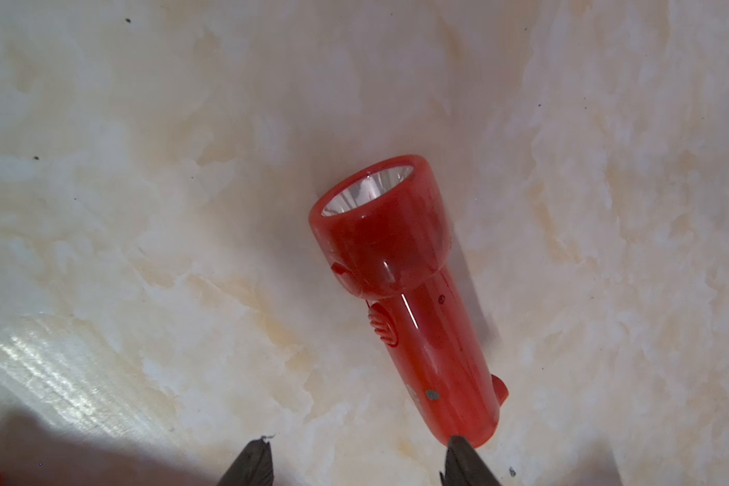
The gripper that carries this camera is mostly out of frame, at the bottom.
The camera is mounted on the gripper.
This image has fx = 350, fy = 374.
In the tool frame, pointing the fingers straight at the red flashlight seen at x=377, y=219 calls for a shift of 0.8 cm to the right and 5.2 cm up.
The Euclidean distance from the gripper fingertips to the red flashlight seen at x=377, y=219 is 6.5 cm.
